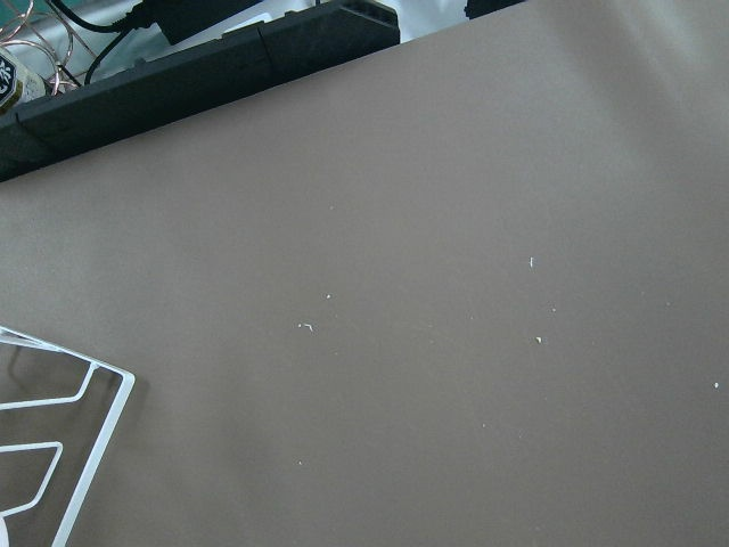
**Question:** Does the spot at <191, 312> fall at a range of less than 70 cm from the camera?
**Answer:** yes

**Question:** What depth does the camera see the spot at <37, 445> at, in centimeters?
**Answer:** Close to 34.7 cm.

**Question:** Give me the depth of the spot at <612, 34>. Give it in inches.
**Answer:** Roughly 16.5 in.

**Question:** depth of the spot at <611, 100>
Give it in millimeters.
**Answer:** Roughly 406 mm.

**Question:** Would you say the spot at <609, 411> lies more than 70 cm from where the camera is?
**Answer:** no

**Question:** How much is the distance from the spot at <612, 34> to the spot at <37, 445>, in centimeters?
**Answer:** The distance is about 51.7 cm.

